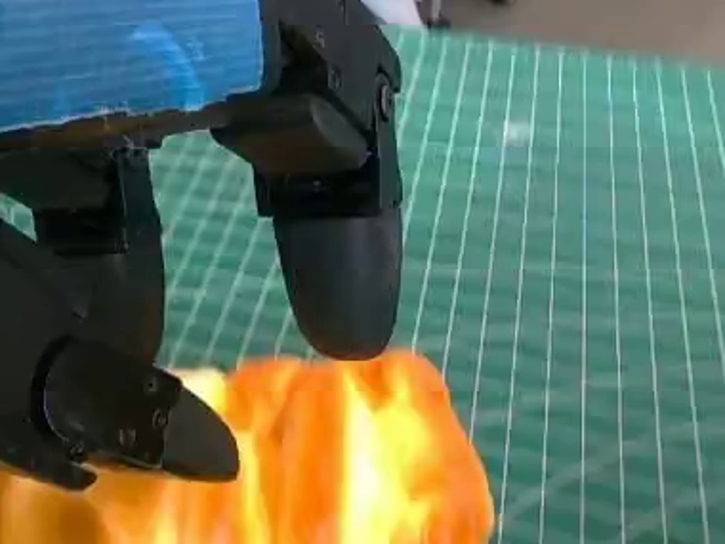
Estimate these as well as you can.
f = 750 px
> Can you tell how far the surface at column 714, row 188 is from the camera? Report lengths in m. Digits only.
0.281
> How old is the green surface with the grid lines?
I can't tell its age from the photo.
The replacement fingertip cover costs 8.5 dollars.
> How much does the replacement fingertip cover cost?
The replacement fingertip cover costs 8.5 dollars.
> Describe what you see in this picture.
Black robotic fingers, with a blue panel above them, reach in from the left over a green surface marked with pale grid lines. Below them is a blurry, bright orange and yellow object. A bit of brownish floor shows at the top right.
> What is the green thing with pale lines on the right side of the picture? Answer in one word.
Mat
